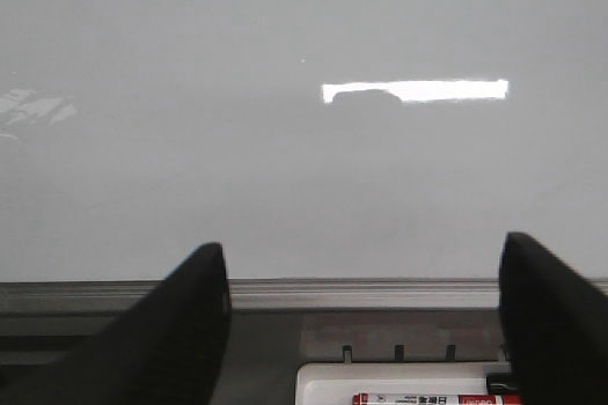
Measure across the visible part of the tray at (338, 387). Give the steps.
Physical size ≈ 14.5 cm
Edge pixels: (296, 389), (485, 387)
Apparent size = √((485 − 296)² + (389 − 387)²) = 189 px
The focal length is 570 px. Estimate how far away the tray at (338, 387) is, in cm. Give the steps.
Depth = focal length × physical size ÷ apparent size = 570 × 14.5 ÷ 189 = 43.7 cm
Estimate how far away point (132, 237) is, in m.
0.335
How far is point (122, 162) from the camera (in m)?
0.332
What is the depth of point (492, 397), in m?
0.432
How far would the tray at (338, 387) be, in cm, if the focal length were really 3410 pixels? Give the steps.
Depth = focal length × physical size ÷ apparent size = 3410 × 14.5 ÷ 189 = 261.6 cm
